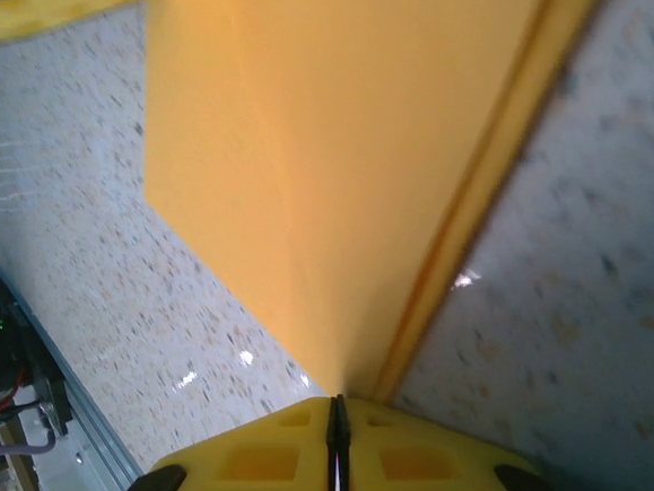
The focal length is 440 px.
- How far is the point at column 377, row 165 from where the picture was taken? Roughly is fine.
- Somewhere near 3 inches.
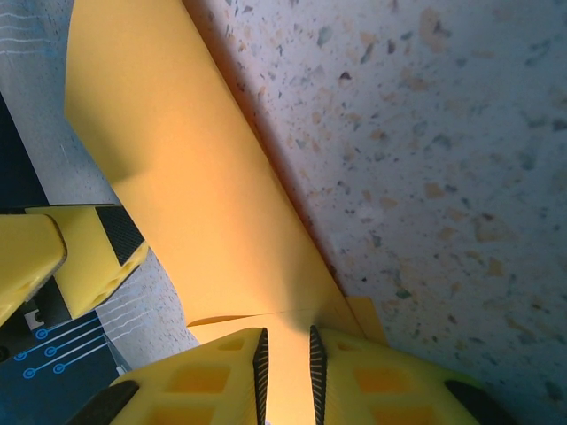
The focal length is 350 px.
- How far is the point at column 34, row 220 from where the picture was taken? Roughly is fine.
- Somewhere near 4 inches.
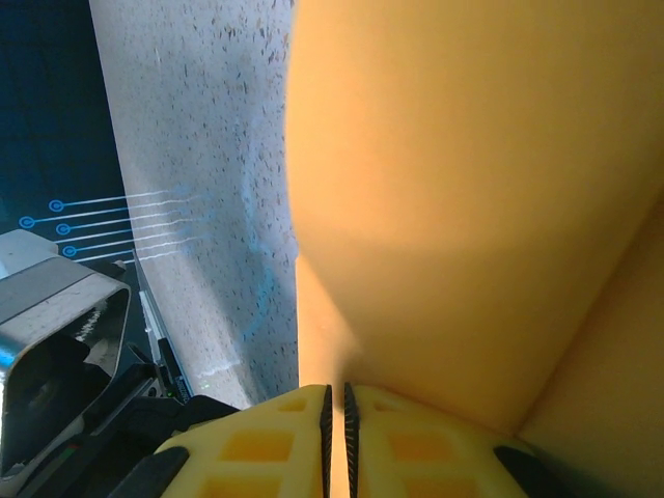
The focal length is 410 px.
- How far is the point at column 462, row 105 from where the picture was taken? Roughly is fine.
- Somewhere near 2 inches.
